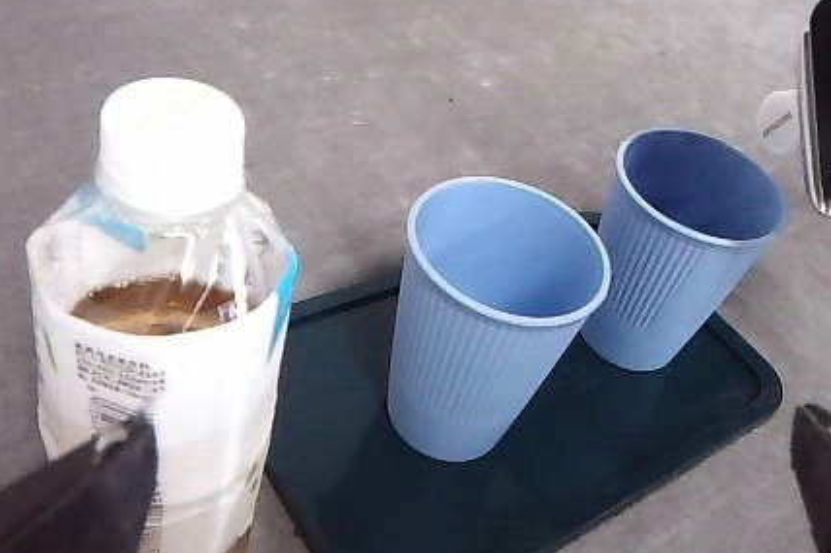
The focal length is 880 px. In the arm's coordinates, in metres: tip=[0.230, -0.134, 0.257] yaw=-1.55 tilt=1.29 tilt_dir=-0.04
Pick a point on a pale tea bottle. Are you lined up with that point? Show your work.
Pale tea bottle: at (162, 361)
Going straight down, the gripper lands: below the picture
Error right in the picture ~ -0.062 m
Error up in the picture ~ 0.063 m
Picture right, in the arm's axes = (cos(yaw), sin(yaw)) = (cos(-1.55), sin(-1.55)) = (0.021, -1.000)
Picture up, in the arm's axes = (-sin(yaw), cos(yaw)) = (1.000, 0.021)
Move = error right * picture right + error up * picture up = -0.062 * (0.021, -1.000) + 0.063 * (1.000, 0.021) = (0.062, 0.063) m
New position = tip + move = (0.230, -0.134) + (0.062, 0.063) = (0.292, -0.071) m
Distance to move = sqrt(0.062**2 + 0.063**2) = 0.088 m
Lined up (within 0.02 m)? 0.088 >= 0.02, so no
